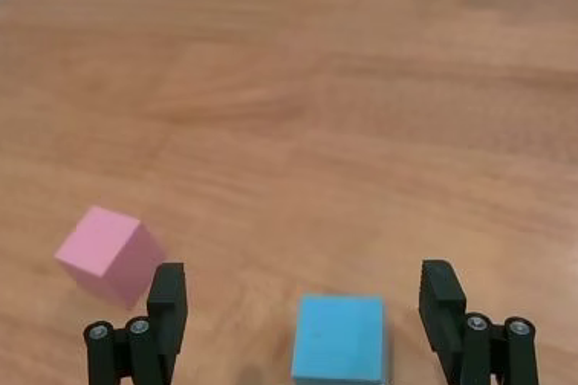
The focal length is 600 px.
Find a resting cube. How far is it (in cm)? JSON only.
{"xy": [110, 254], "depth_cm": 25.6}
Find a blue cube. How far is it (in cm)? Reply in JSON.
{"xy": [338, 353], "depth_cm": 20.0}
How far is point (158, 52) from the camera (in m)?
0.413
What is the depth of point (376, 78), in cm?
34.1
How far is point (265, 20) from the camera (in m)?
0.410
